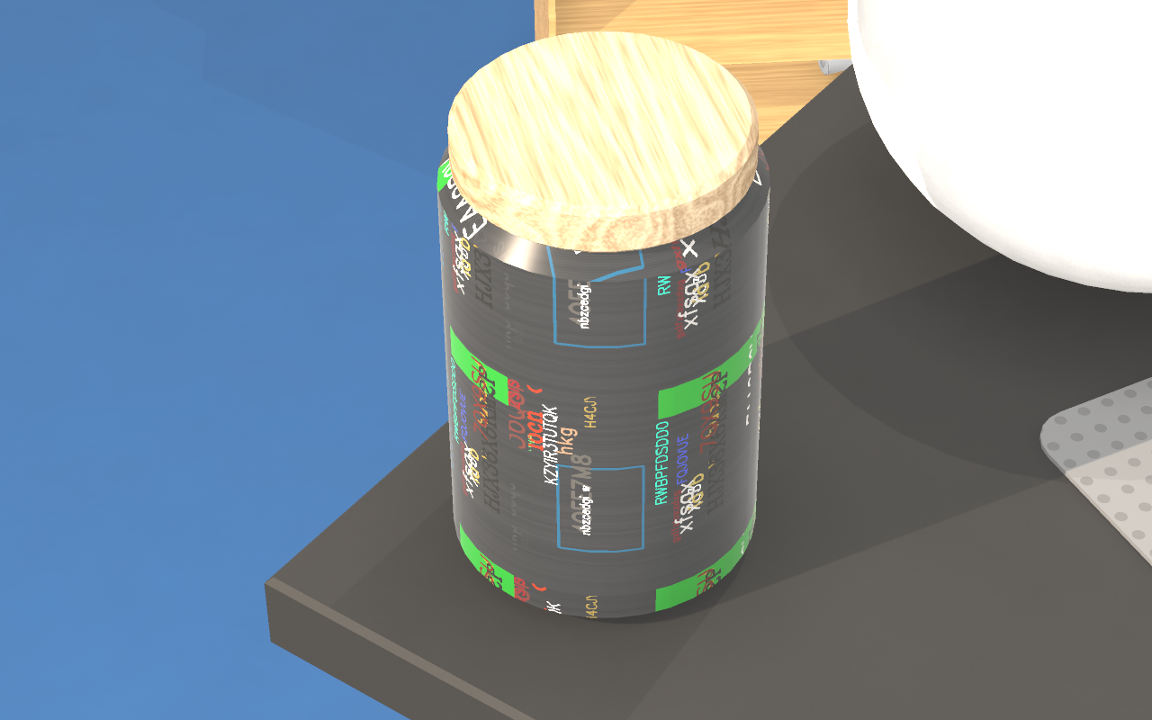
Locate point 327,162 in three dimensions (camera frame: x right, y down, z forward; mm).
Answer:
(-201, -159, 2350)

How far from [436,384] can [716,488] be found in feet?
4.42

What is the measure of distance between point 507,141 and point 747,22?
4.909ft

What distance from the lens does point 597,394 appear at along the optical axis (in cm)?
76.4

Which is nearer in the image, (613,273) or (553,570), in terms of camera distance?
(613,273)

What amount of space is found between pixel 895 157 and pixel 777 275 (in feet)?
0.19

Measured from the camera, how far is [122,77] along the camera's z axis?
244.2 cm

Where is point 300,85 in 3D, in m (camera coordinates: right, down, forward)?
(-0.230, -0.229, 2.431)

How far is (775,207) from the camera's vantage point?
96.9 centimetres

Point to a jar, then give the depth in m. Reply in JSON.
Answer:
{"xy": [604, 320], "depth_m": 0.747}

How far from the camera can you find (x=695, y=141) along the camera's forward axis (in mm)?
750

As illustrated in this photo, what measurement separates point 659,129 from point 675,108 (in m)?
0.01

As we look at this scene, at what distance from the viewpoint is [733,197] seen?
74.7 centimetres

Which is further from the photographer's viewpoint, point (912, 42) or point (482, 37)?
point (482, 37)

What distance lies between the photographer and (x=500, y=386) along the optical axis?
77.5cm

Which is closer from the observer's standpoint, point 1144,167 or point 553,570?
point 553,570

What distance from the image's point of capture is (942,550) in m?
0.85

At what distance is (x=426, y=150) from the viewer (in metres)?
2.36
